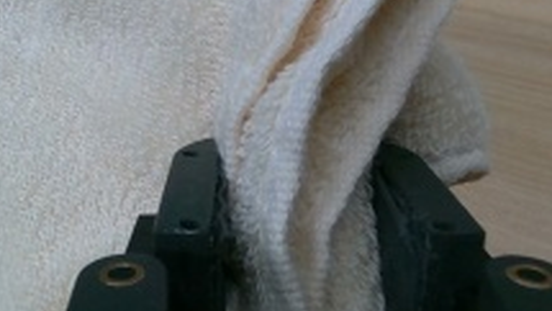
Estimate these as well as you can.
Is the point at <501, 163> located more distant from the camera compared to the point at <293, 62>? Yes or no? yes
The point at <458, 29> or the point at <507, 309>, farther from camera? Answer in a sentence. It would be the point at <458, 29>.
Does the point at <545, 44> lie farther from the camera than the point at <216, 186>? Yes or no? yes
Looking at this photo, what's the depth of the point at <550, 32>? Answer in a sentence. I'd estimate 206mm.
